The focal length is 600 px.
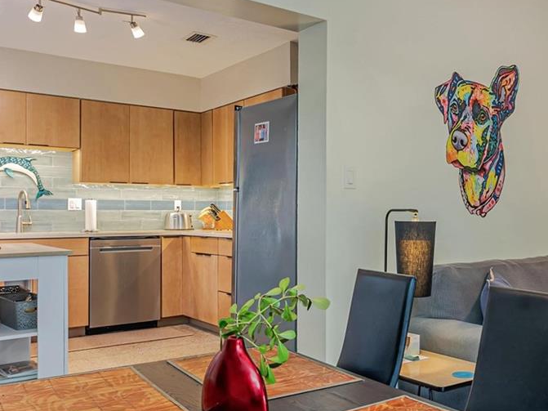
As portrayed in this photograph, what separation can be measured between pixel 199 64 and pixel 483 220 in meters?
3.64

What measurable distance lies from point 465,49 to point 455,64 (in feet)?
0.52

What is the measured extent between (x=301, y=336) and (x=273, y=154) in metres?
1.13

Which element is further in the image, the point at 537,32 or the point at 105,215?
the point at 105,215

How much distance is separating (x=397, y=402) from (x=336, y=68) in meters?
2.20

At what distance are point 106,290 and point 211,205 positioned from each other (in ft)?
4.89

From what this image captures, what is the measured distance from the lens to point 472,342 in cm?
278

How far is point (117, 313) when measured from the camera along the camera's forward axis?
623cm

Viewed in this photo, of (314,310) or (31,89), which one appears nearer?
(314,310)

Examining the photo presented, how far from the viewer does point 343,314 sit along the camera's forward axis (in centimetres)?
331

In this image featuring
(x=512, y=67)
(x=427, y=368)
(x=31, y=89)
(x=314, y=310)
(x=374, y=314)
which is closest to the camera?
(x=374, y=314)

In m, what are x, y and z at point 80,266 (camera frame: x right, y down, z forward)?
(-1.70, 0.58, 6.10)

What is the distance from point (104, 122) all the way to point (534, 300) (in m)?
5.52

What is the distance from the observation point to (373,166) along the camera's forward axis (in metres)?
3.42

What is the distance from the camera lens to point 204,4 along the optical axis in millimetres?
3171

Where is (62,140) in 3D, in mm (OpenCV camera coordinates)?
(-1876, -584, 6260)

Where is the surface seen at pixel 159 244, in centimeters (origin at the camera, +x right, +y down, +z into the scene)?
(-108, 41, 650)

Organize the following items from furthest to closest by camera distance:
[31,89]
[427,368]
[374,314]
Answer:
[31,89]
[427,368]
[374,314]

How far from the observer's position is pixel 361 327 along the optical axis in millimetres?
2112

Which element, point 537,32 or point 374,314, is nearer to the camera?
point 374,314

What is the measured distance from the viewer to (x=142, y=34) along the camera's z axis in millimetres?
5250

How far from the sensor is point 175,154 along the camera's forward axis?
6797 millimetres

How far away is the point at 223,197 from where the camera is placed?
703 centimetres
